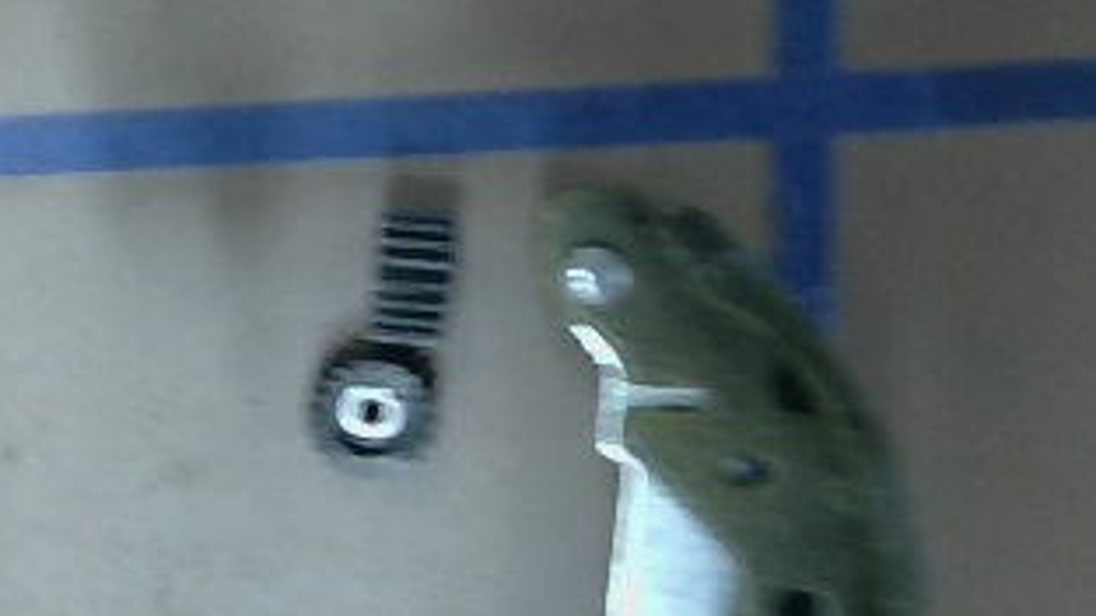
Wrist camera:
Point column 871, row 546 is 28 millimetres above the table.
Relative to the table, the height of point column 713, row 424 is 22 millimetres.
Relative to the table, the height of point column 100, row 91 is 0 millimetres.
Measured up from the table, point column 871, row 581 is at 27 millimetres.
